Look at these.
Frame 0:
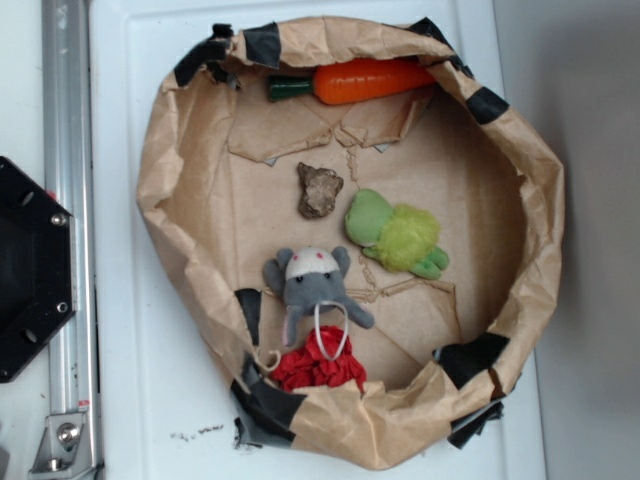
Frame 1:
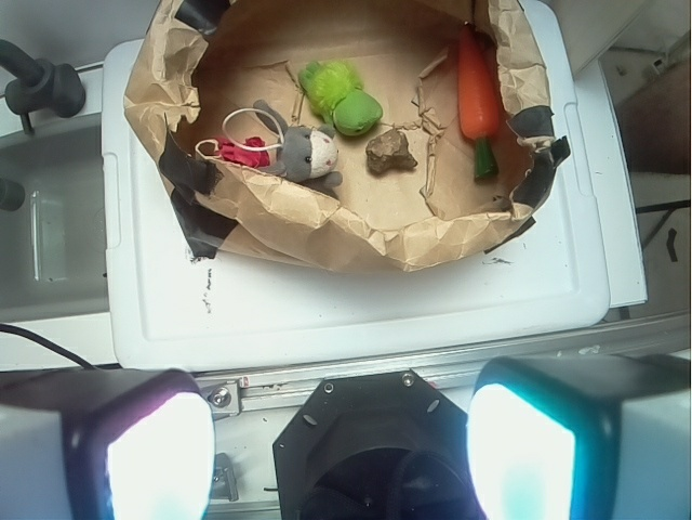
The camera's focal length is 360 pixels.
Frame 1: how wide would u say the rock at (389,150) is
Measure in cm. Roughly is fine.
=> 3 centimeters
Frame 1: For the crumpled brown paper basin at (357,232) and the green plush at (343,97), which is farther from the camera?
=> the green plush
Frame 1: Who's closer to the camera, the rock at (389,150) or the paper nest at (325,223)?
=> the paper nest
